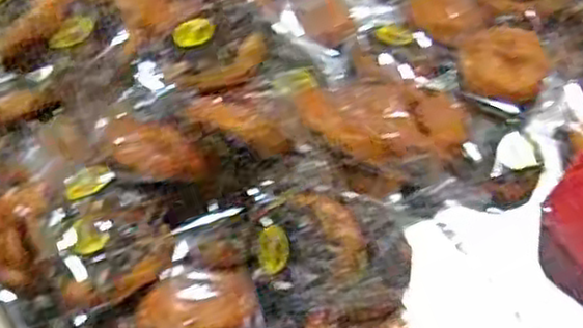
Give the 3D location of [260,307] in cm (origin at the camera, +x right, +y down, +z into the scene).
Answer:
(-2.7, 12.7, 66.7)

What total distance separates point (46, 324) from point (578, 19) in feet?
2.20

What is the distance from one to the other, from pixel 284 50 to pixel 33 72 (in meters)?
0.25

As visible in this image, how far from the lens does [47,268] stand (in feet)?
2.13

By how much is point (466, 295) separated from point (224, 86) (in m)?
0.31

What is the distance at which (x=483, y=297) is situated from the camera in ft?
2.43

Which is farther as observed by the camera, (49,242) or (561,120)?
(561,120)

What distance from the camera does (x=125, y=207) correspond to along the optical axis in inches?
25.13

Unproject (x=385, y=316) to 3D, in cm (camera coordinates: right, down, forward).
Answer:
(8.3, 13.5, 66.9)

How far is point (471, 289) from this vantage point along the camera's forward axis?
29.16 inches

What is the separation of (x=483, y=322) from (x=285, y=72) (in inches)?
12.30

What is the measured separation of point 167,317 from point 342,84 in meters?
0.30

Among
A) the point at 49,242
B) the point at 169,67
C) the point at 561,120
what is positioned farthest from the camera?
the point at 561,120

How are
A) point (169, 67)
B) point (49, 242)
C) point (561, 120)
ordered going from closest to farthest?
point (49, 242) → point (169, 67) → point (561, 120)

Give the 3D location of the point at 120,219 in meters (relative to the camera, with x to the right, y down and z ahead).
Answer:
(-0.143, 0.047, 0.636)

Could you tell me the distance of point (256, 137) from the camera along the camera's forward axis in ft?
2.19

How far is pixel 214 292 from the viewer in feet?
2.15

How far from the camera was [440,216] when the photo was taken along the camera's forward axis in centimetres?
78.8

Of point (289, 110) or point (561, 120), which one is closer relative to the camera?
point (289, 110)

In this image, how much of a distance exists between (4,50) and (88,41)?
0.08 m

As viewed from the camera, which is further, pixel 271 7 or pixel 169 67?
pixel 271 7

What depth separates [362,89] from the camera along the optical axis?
771 mm

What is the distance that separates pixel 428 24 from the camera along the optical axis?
903mm
